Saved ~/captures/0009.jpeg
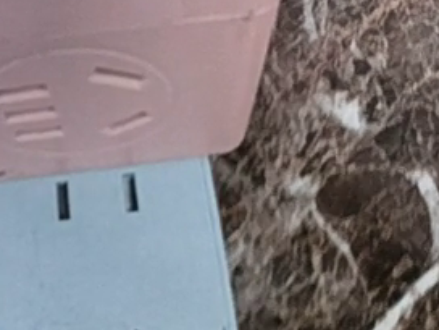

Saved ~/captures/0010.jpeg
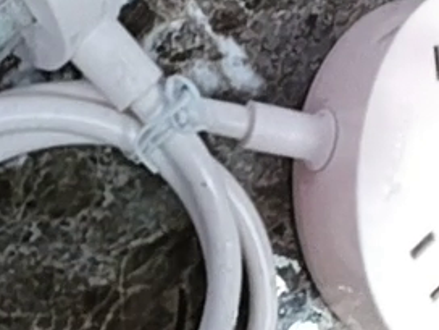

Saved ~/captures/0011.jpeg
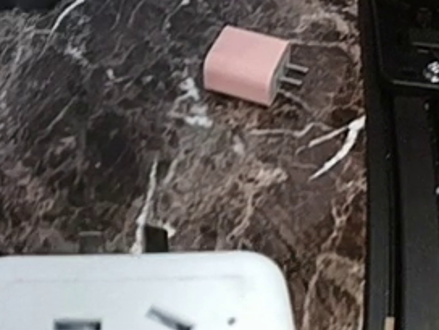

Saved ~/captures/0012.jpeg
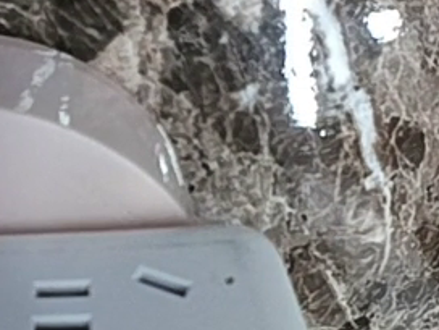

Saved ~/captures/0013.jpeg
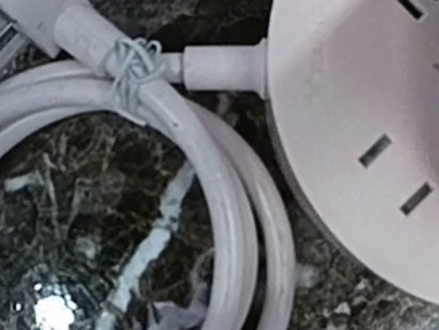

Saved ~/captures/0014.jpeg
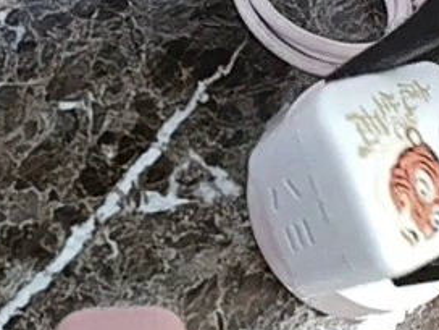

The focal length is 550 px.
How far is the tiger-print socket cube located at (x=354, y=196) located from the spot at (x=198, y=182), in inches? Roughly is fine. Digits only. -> 4
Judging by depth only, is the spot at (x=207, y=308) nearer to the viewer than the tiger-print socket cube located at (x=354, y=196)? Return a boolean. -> false
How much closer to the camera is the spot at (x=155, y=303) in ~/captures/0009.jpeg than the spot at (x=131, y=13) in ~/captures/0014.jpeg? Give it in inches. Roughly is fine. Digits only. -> 6
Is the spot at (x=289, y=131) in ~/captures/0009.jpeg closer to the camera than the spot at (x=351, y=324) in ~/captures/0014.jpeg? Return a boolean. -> true
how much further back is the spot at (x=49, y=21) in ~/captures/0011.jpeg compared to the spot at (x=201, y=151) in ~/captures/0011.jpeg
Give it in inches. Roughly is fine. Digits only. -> 3
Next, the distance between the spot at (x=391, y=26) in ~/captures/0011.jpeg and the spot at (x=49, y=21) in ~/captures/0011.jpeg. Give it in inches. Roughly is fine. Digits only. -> 10
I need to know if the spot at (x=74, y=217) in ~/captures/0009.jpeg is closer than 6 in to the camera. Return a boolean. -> true
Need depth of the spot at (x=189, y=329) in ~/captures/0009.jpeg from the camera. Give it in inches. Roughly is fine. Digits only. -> 4
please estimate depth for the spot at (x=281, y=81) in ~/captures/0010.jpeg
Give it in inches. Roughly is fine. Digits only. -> 5
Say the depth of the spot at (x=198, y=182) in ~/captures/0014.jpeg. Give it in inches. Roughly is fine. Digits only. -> 9
